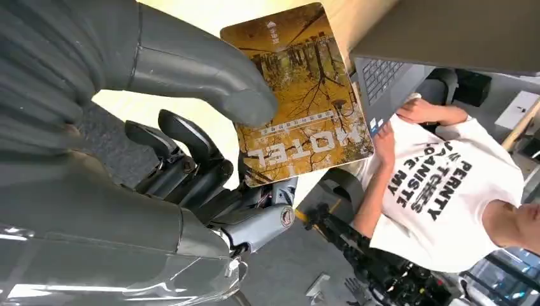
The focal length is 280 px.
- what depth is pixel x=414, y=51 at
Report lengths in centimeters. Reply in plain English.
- The z-distance from the camera to pixel x=414, y=51 is 36.5 cm.
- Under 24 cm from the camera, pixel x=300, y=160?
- yes
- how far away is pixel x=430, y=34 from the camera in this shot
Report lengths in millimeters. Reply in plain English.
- Seen from the camera, pixel x=430, y=34 lies at a depth of 370 mm.
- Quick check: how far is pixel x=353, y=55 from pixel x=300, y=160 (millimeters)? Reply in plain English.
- The direct distance between pixel x=353, y=55 and pixel x=300, y=160 works out to 363 mm.
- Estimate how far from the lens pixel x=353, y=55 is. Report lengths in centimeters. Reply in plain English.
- Pixel x=353, y=55 is at a depth of 43.4 cm.
